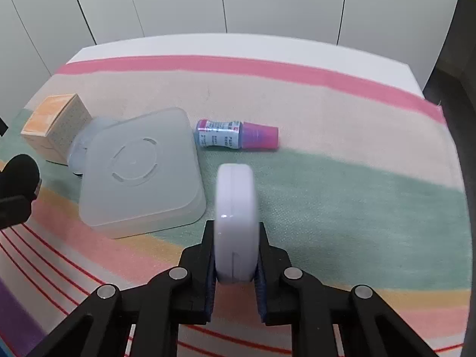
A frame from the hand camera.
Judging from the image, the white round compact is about 51 mm long.
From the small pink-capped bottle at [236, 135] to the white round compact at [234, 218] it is 83 mm.
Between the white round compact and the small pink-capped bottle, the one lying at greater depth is the small pink-capped bottle.
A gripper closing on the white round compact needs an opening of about 17 mm.
